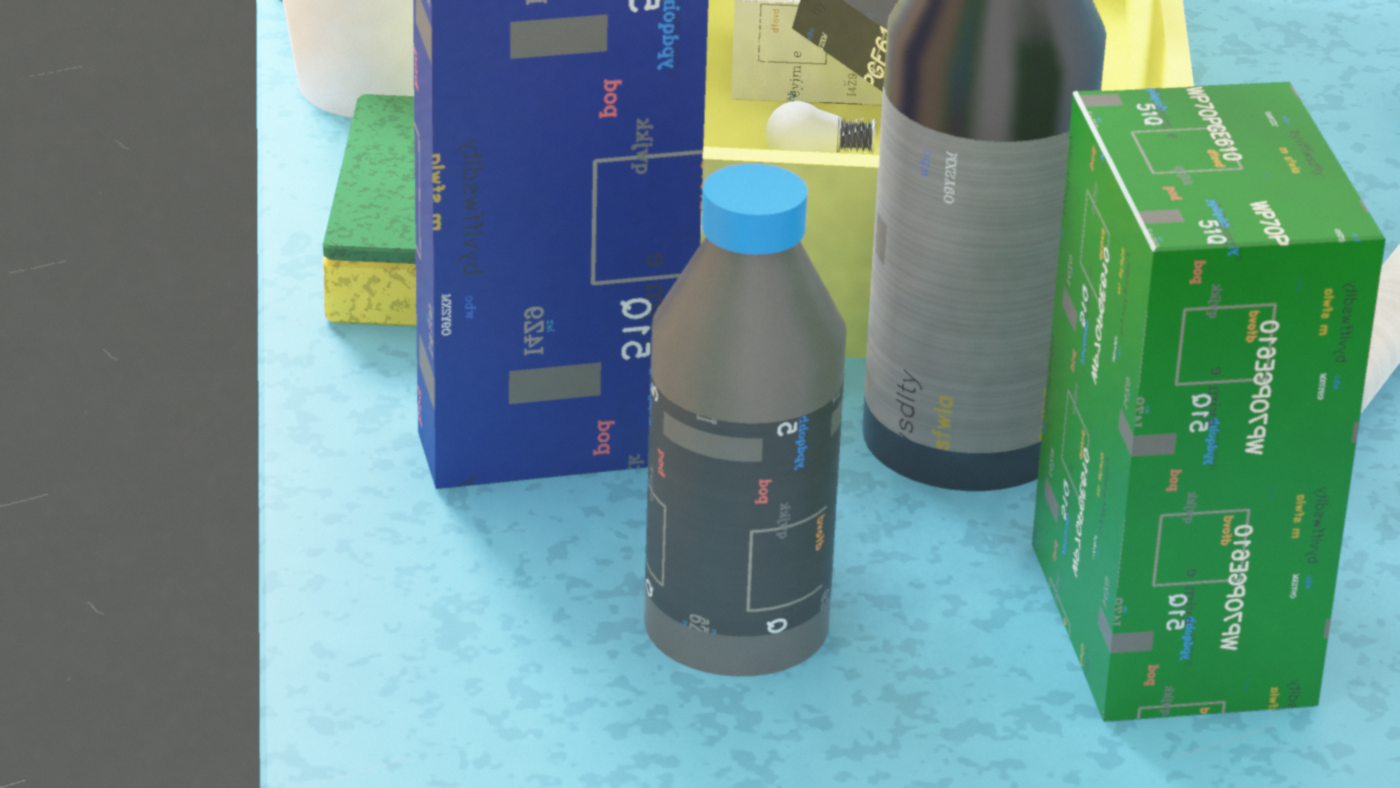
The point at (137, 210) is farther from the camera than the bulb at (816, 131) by 141.6cm.
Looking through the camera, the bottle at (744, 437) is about 112.0cm away.
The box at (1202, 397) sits 109.3cm from the camera.
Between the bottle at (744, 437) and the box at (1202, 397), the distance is 13.3cm.
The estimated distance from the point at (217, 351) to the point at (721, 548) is 157.1cm.
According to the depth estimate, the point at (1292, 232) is 107.4cm from the camera.
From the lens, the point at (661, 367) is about 112.6cm away.
